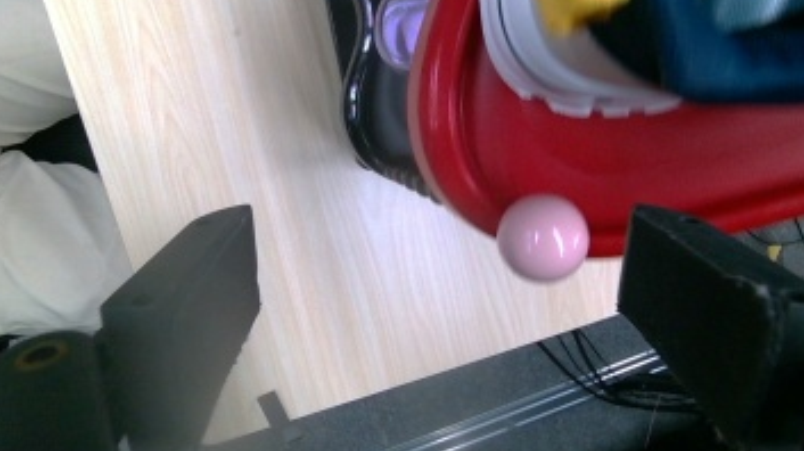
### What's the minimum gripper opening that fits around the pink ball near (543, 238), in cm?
3.0 cm

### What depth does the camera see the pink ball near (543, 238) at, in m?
0.166 m

